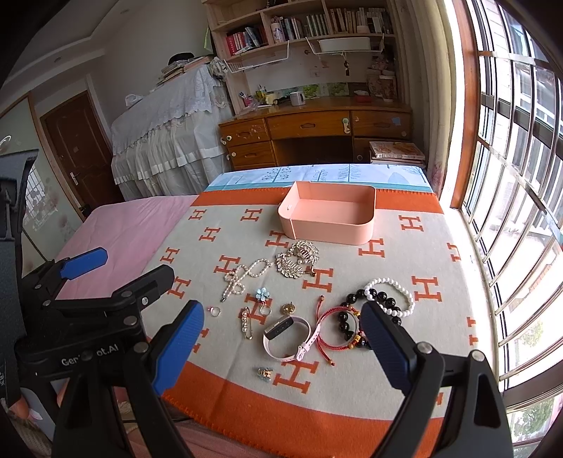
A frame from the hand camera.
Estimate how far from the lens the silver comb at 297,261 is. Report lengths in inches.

The camera is 14.4 inches from the silver comb at 297,261.

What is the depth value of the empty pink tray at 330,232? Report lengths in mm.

I'd say 362 millimetres.

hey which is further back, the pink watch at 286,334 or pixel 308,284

I think pixel 308,284.

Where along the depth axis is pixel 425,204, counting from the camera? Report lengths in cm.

Close to 39.2 centimetres.

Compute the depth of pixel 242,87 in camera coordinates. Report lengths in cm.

Roughly 136.6 centimetres.

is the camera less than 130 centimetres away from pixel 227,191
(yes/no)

yes

